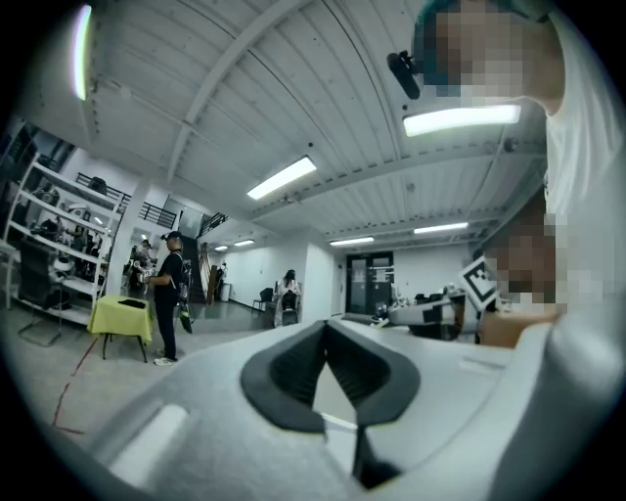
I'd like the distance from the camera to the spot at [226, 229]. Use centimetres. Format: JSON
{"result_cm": 469.9}
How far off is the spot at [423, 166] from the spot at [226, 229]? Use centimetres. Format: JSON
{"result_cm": 564.2}
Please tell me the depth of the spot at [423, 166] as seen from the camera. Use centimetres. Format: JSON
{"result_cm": 167.1}
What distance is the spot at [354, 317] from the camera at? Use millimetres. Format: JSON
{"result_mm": 5218}
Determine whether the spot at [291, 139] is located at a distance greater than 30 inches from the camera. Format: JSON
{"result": true}
